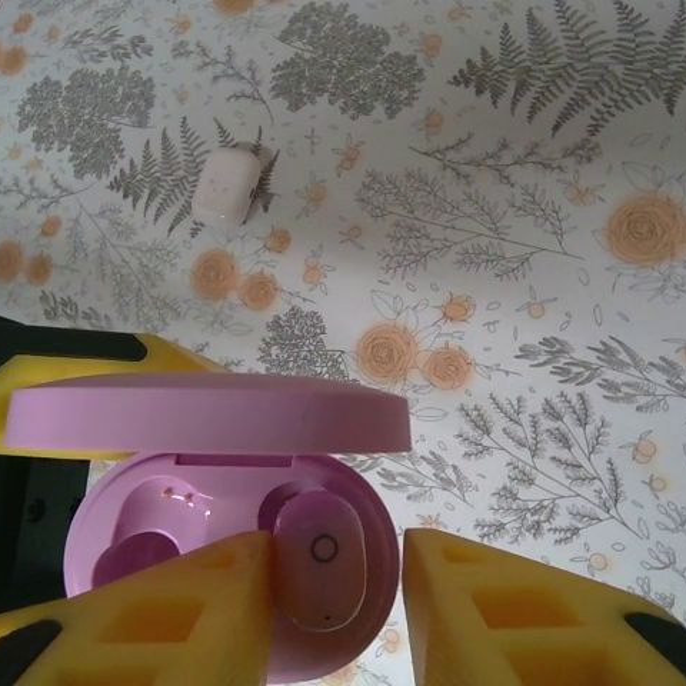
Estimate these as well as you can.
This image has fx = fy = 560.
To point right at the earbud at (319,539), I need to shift 0.3 centimeters left and 0.4 centimeters up.
